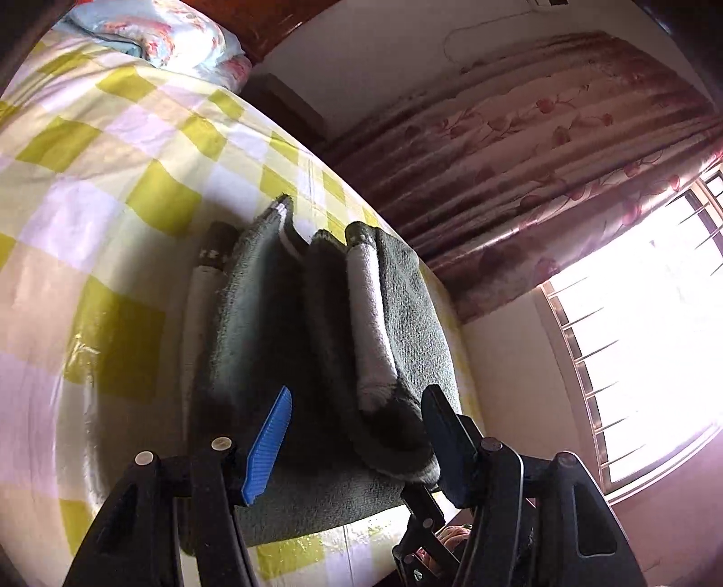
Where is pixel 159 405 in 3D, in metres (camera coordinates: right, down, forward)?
(-0.102, 0.047, 0.113)

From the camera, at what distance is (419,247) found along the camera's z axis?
835 millimetres

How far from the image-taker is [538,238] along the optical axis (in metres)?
0.70

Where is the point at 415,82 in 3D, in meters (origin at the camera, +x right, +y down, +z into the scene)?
(0.358, -1.396, 1.206)

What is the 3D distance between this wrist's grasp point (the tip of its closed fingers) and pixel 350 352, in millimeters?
49

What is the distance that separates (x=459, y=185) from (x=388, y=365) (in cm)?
92.3

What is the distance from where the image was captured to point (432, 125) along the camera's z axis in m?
1.05

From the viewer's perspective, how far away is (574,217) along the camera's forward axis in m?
0.62

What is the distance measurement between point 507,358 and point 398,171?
2.820ft

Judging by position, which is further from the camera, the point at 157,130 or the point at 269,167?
the point at 269,167

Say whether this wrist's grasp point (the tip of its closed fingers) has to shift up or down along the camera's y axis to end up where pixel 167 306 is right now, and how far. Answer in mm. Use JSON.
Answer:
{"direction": "up", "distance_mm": 40}

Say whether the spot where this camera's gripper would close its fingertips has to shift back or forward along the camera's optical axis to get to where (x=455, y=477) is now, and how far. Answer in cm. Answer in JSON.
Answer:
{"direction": "back", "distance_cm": 6.1}

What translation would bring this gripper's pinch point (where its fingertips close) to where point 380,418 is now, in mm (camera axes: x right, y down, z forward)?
(15, 26, 25)

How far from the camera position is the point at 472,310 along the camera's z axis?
0.81 m

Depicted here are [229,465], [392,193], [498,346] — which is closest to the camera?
[229,465]

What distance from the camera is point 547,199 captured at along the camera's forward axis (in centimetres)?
62.0

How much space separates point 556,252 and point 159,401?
91.6cm

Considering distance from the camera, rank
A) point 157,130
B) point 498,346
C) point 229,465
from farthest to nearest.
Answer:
point 498,346 → point 157,130 → point 229,465

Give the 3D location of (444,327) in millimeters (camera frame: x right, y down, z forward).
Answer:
(211, 30, 636)

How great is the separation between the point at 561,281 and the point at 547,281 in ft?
0.17

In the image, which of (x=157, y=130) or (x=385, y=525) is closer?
(x=157, y=130)

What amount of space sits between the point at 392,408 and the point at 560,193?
0.84 metres

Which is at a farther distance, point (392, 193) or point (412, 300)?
point (392, 193)

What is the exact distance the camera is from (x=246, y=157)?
0.26 m

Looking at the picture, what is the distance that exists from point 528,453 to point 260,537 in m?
0.73

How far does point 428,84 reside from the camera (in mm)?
1150

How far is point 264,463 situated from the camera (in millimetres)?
79
